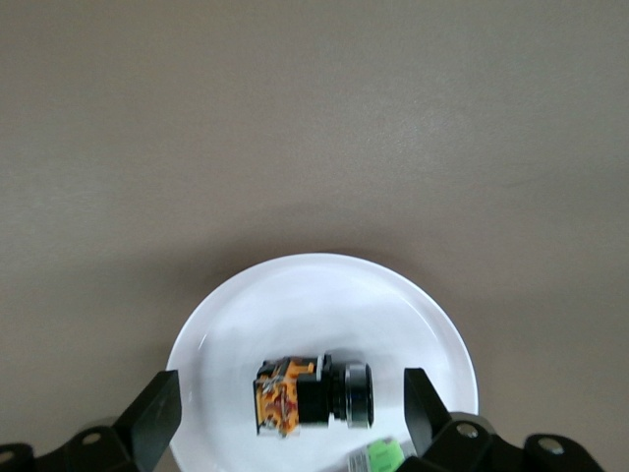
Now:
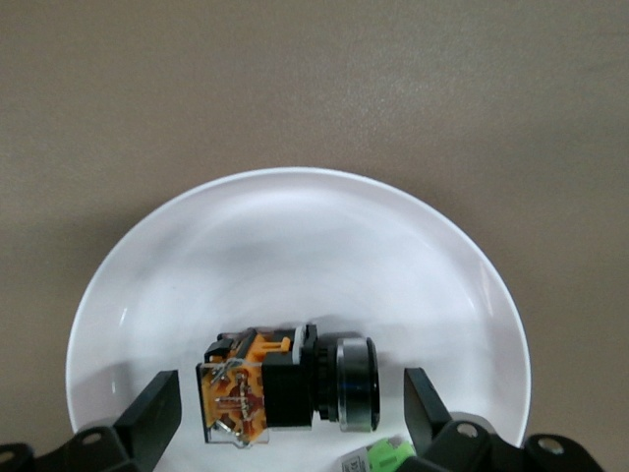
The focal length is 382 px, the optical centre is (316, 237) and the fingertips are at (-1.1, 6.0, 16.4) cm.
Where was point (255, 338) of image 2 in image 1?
[289, 363]
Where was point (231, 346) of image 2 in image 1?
[274, 369]
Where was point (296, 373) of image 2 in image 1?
[318, 387]
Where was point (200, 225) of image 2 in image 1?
[252, 287]
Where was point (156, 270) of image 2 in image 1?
[222, 317]
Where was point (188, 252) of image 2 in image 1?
[243, 305]
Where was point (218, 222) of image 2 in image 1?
[264, 285]
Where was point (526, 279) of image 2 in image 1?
[477, 324]
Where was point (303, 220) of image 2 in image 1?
[321, 284]
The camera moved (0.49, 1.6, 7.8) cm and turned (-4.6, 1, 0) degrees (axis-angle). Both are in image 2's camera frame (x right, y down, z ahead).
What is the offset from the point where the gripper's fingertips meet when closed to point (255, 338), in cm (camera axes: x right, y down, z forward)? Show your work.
Match in image 1: (289, 363)
Lens distortion: small
Corrected for the turn = (289, 363) rotated by (4.6, -1, 0) degrees = (283, 330)
Shift in x = 283 − 255 = 28 px
Pixels from centre = 283 − 316 = -33 px
Depth = (focal length × move right − pixels from centre × move ahead) ÷ shift = (382 × 0.49 − (-33) × 7.8) ÷ 28 = (187.18 − (-257.4)) ÷ 28 = 444.58 ÷ 28 = 15.9 cm
Right of the camera = (x − centre x) × depth ÷ focal length = (255 − 316) × 15.9 ÷ 382 = -2.5 cm
Down from the camera = (y − centre y) × depth ÷ focal length = (338 − 237) × 15.9 ÷ 382 = 4.2 cm
From the fingertips = (right, down, depth) − fingertips = (-2.5, 4.2, 15.9) − (-1.1, 6.0, 16.4) = (-1.4, -1.8, -0.5) cm
If I closed now, would that point be between the fingertips? no
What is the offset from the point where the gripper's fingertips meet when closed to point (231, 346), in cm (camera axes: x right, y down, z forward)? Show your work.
Match in image 1: (274, 369)
Lens distortion: small
Corrected for the turn = (274, 369) rotated by (4.6, -1, 0) degrees = (268, 336)
Shift in x = 268 − 231 = 37 px
Pixels from centre = 268 − 316 = -48 px
Depth = (focal length × move right − pixels from centre × move ahead) ÷ shift = (382 × 0.49 − (-48) × 7.8) ÷ 37 = (187.18 − (-374.4)) ÷ 37 = 561.58 ÷ 37 = 15.2 cm
Right of the camera = (x − centre x) × depth ÷ focal length = (231 − 316) × 15.2 ÷ 382 = -3.4 cm
Down from the camera = (y − centre y) × depth ÷ focal length = (346 − 237) × 15.2 ÷ 382 = 4.3 cm
From the fingertips = (right, down, depth) − fingertips = (-3.4, 4.3, 15.2) − (-1.1, 6.0, 16.4) = (-2.3, -1.7, -1.2) cm
If I closed now, would that point be between the fingertips? maybe
